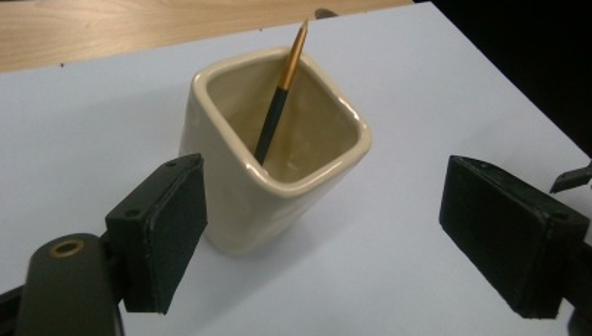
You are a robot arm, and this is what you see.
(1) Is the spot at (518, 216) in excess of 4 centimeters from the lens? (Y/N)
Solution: Y
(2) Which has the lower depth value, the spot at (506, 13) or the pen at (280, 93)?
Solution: pen at (280, 93)
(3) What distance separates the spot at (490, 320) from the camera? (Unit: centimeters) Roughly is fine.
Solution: 28
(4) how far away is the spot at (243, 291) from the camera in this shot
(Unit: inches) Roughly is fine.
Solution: 9
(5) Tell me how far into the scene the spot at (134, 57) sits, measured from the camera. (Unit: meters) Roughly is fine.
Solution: 0.28
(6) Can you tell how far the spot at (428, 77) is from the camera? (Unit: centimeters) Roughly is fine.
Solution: 45
